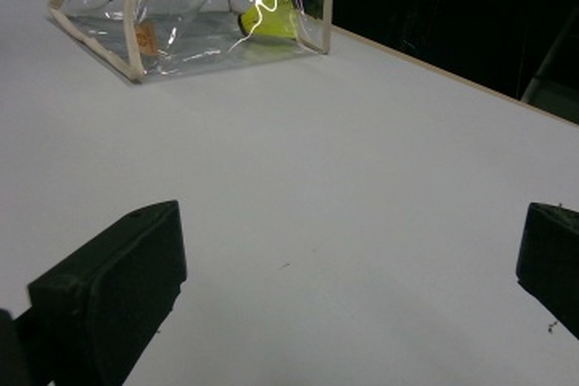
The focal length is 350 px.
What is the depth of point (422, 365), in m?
0.147
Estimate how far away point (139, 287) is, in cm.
6.9
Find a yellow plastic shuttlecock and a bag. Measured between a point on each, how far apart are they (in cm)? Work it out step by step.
Yellow plastic shuttlecock: at (267, 20), depth ≈ 44.1 cm
Bag: at (225, 36), depth ≈ 45.1 cm
Difference in the image plane ≈ 5.8 cm
Depth difference = 45.1 - 44.1 = 1.0 cm
Straight-line distance = √(difference in the image plane² + depth difference²) = √(5.8² + 1.0²) = 5.9 cm
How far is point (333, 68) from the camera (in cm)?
42.2
